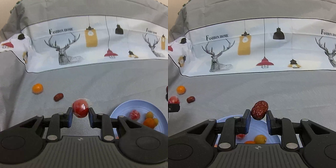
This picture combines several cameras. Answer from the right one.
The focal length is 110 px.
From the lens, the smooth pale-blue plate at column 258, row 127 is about 26.7 centimetres away.
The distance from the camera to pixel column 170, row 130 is 27.7 centimetres.
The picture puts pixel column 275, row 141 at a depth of 22.5 centimetres.
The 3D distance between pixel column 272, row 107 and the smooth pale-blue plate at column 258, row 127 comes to 8.4 centimetres.
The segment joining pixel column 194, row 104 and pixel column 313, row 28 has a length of 64.2 centimetres.
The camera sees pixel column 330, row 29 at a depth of 45.4 centimetres.
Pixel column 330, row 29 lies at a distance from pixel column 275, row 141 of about 60.6 centimetres.
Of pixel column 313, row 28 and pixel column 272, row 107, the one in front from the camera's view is pixel column 272, row 107.
